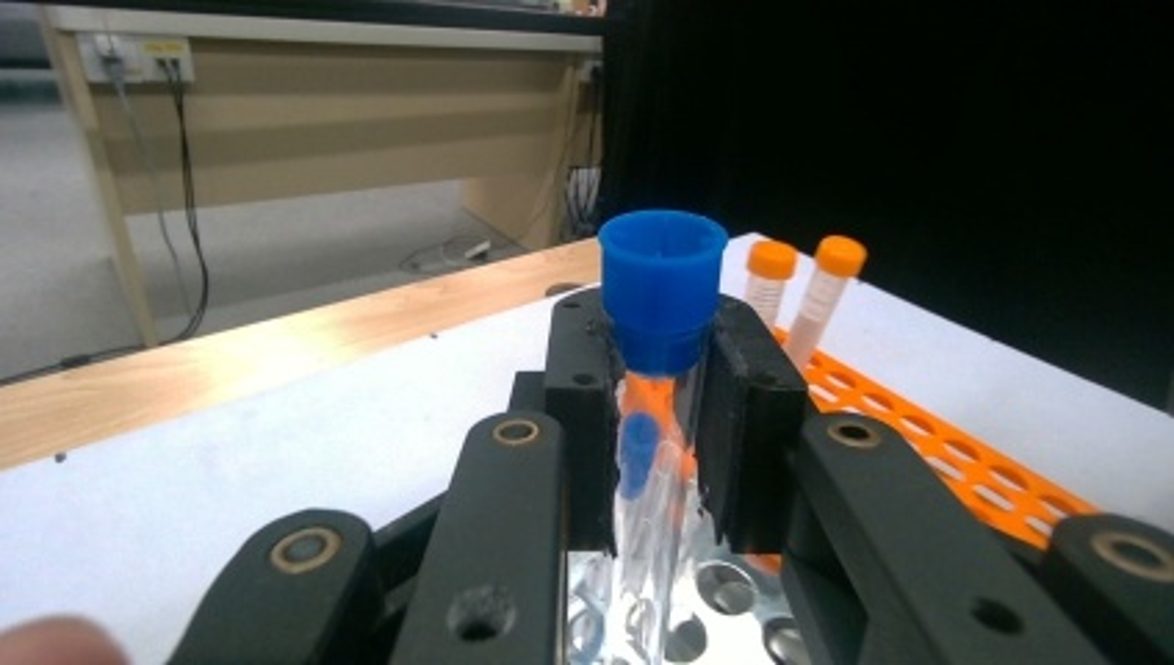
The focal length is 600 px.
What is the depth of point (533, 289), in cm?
52.5
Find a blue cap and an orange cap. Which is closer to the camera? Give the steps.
Blue cap: pixel (663, 242), depth ≈ 9.7 cm
Orange cap: pixel (771, 256), depth ≈ 26.8 cm
Depths: 9.7 < 26.8
Closer: blue cap
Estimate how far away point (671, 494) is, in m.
0.096
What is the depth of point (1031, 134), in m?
0.925
